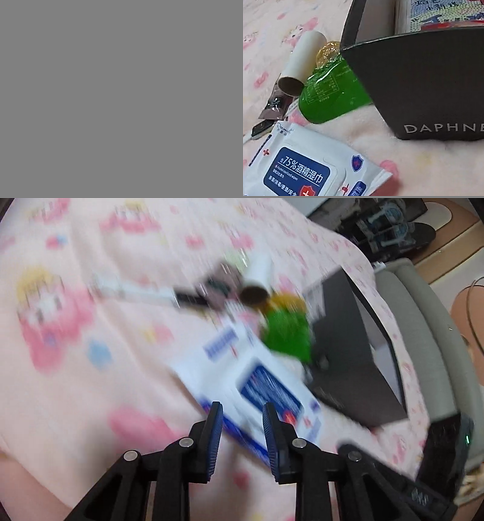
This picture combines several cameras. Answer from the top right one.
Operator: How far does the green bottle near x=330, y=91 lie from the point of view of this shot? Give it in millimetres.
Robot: Roughly 234 millimetres
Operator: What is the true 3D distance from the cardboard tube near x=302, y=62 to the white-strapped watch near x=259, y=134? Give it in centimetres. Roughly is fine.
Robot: Roughly 11 centimetres
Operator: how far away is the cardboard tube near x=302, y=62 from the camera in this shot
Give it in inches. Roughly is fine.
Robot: Roughly 11 inches
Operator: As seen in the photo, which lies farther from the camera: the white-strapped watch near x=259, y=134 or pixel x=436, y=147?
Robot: The white-strapped watch near x=259, y=134
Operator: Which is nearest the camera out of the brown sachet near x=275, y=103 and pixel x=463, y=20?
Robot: Pixel x=463, y=20
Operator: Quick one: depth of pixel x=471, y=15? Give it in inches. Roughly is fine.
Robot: Roughly 8 inches
